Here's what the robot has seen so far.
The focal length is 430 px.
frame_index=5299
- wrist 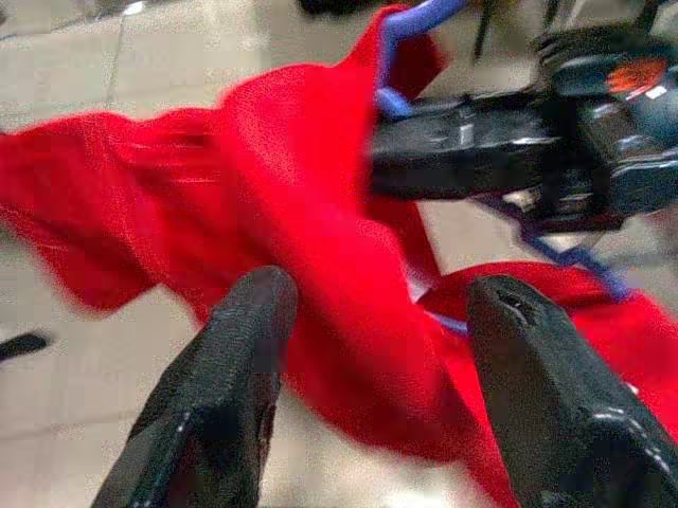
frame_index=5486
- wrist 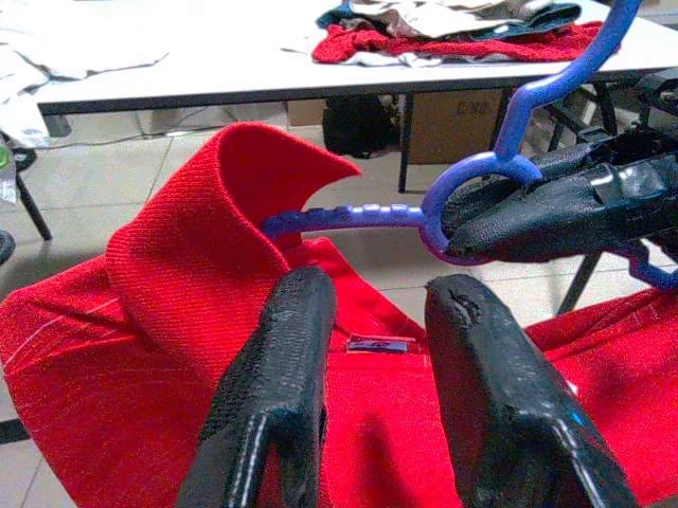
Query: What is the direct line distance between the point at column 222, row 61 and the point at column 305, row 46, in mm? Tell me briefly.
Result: Best guess: 153 mm.
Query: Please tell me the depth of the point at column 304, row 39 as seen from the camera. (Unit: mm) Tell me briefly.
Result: It's roughly 786 mm from the lens.
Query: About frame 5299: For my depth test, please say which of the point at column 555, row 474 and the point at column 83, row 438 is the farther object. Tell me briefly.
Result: The point at column 83, row 438, I'd say.
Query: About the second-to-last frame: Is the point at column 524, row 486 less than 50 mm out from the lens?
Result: no
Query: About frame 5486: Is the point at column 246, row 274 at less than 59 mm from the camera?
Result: no
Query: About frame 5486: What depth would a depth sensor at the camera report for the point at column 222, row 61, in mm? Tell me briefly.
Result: Approximately 718 mm.
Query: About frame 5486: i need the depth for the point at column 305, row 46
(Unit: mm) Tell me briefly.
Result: 766 mm or so.
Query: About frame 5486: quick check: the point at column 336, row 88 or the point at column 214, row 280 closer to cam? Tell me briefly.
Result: The point at column 214, row 280 is closest.
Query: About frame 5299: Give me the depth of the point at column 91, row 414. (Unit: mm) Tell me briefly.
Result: I'd estimate 914 mm.
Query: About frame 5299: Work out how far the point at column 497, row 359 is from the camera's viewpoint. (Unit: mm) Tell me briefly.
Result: Roughly 83 mm.
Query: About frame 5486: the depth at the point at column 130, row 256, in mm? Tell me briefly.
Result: It's 118 mm away.
